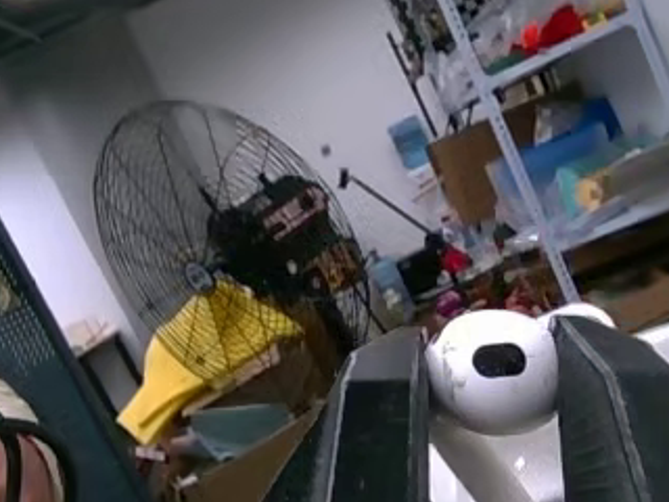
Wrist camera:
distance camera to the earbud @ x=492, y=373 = 3.8 inches
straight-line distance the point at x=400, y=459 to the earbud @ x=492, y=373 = 1.2 inches
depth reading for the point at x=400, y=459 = 2.7 inches
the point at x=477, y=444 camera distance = 4.5 inches
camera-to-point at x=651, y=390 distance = 2.9 inches
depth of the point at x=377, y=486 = 2.6 inches
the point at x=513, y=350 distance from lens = 3.9 inches
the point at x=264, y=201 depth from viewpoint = 53.9 inches
